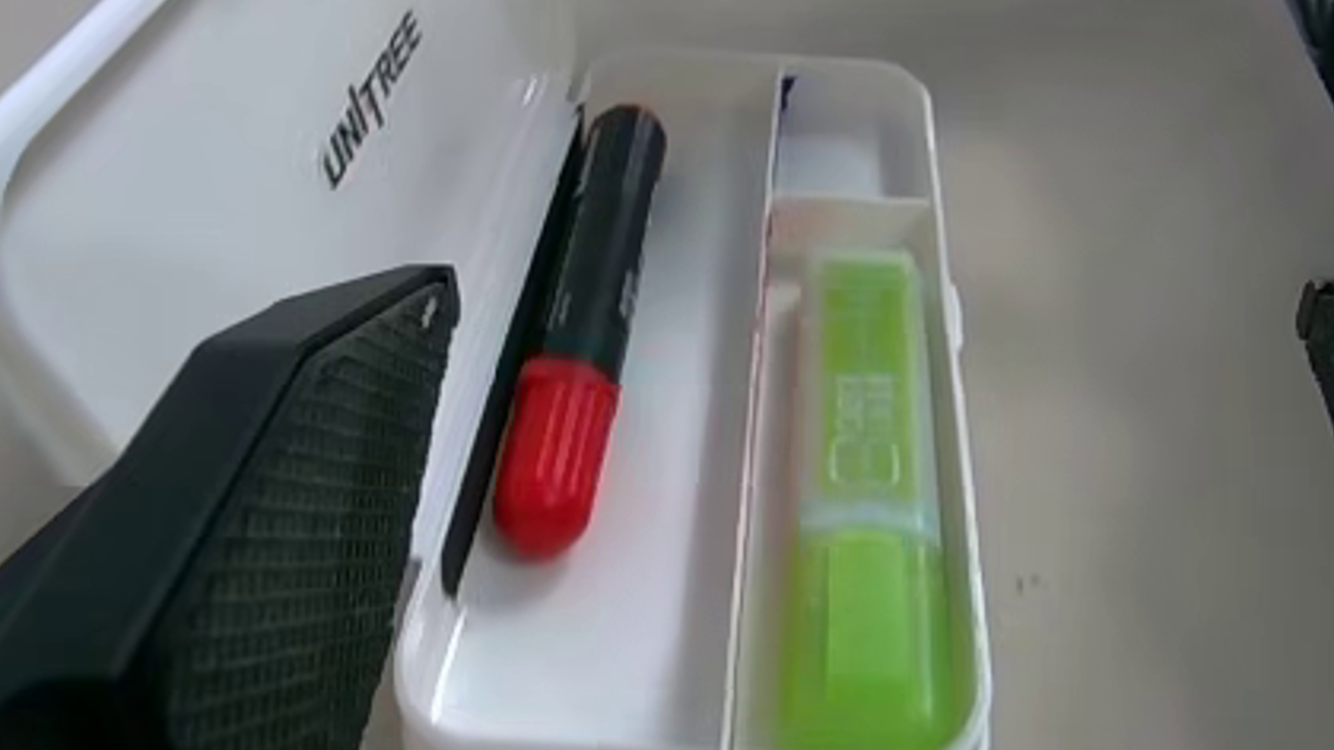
The camera sees the red marker at a depth of 8 inches.
The picture puts the green highlighter at a depth of 7 inches.
